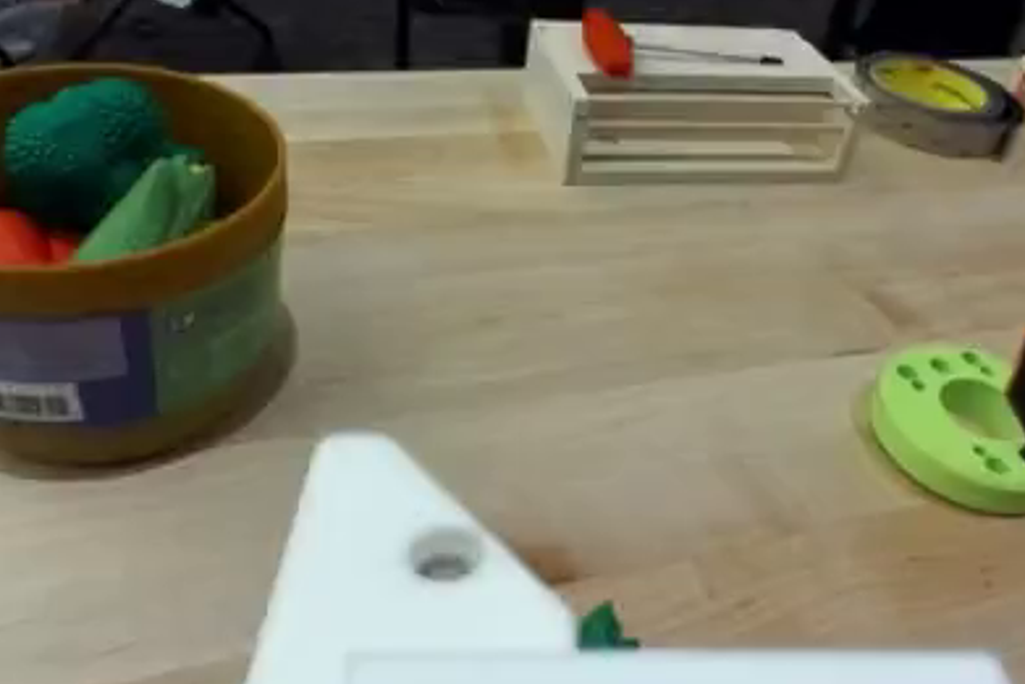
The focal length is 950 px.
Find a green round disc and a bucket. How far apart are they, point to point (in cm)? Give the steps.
Green round disc: pixel (939, 418), depth ≈ 40.5 cm
Bucket: pixel (90, 360), depth ≈ 30.2 cm
Offset in the image plane ≈ 30.9 cm
Depth offset = 40.5 − 30.2 = 10.3 cm
Total distance = √(offset in the image plane² + depth offset²) = √(30.9² + 10.3²) = 32.6 cm
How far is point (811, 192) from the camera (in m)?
0.580
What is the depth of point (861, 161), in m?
0.625
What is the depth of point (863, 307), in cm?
49.3
